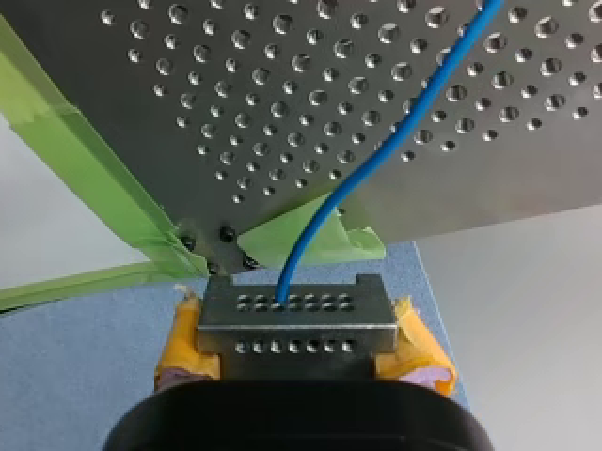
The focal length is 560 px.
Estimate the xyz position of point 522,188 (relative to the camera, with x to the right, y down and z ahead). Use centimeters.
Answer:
(11.9, -2.0, 31.2)

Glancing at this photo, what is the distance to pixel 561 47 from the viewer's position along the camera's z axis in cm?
24.7

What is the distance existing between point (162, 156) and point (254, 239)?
0.262 ft

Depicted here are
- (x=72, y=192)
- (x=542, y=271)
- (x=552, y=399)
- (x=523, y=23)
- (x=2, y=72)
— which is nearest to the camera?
(x=523, y=23)

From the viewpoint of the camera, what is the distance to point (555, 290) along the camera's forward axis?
49.1 cm

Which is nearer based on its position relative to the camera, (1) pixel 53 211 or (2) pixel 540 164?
(2) pixel 540 164

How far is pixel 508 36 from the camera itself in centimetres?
24.4

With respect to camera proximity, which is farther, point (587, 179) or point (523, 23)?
point (587, 179)

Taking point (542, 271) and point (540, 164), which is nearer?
point (540, 164)

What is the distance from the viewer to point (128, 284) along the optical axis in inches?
16.79

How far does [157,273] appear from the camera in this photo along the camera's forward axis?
410mm

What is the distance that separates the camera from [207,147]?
0.999 ft

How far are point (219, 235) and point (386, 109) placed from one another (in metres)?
0.141

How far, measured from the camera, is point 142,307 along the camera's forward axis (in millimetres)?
450

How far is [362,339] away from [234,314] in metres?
0.027

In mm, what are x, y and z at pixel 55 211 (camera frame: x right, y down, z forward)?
(-156, -9, 357)

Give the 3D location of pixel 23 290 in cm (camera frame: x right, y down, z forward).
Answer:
(-21.9, 5.1, 44.2)

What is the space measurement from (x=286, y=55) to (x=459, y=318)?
36.0cm

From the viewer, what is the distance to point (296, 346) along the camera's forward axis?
116 millimetres

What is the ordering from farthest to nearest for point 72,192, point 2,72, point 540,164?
1. point 72,192
2. point 540,164
3. point 2,72

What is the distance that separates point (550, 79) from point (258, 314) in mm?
204

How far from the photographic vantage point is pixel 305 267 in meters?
0.385

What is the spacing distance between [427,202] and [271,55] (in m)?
0.125
